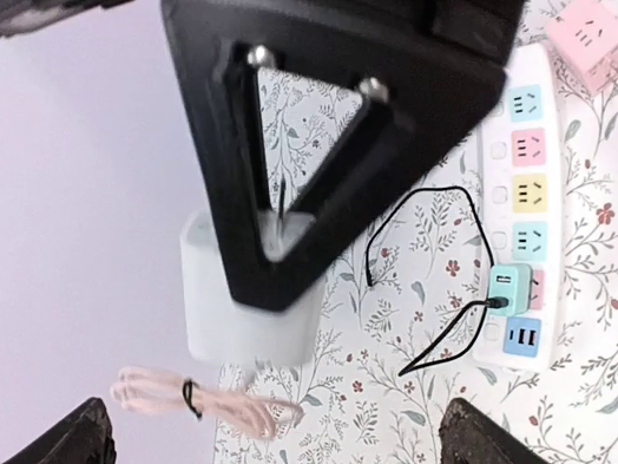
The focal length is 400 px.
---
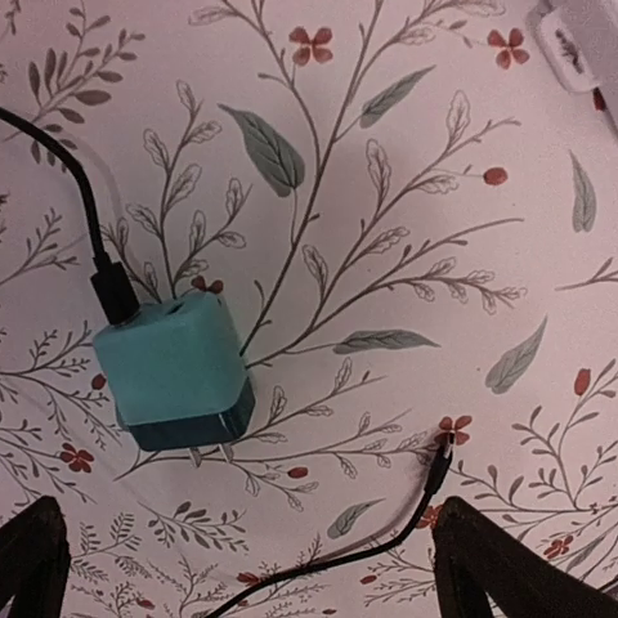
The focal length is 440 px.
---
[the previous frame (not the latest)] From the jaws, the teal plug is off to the right as seen in the photo.
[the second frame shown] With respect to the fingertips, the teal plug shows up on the left side of the frame.
